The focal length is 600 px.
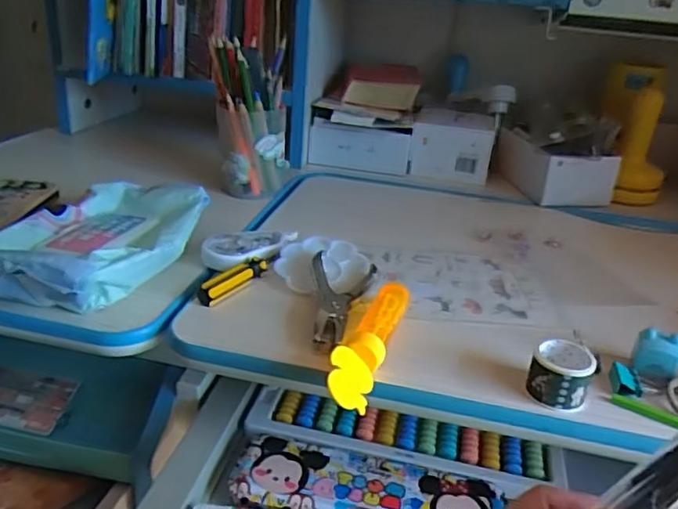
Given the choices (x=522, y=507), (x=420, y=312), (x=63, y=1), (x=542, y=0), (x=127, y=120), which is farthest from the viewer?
(x=127, y=120)

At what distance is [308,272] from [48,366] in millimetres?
248

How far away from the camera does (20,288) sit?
420mm

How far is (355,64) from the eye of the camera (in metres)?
0.877

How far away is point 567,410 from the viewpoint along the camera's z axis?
14.49 inches

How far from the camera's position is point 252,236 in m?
0.533

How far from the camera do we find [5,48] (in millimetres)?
1149

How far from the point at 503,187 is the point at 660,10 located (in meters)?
0.252

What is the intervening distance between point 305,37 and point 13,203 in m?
0.375

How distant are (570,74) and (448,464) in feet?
2.215

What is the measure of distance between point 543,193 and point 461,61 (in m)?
0.256

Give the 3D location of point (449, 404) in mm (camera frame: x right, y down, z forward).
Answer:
(71, 96, 382)

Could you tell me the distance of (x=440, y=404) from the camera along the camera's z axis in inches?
15.04

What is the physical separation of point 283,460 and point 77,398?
19.7 centimetres

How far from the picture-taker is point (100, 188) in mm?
547

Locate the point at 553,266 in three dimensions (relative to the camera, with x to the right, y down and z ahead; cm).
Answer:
(19.9, 1.1, 55.3)

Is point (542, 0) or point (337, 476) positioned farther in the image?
point (542, 0)

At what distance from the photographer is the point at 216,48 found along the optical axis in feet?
1.950

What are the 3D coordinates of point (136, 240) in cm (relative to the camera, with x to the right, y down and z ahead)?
(-16.5, -1.2, 48.6)

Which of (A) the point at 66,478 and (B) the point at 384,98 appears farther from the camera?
(B) the point at 384,98

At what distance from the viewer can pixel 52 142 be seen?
0.800 metres

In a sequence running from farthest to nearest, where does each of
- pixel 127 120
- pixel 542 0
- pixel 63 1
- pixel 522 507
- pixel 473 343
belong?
pixel 127 120 > pixel 63 1 > pixel 542 0 > pixel 473 343 > pixel 522 507

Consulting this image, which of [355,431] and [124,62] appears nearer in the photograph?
[355,431]
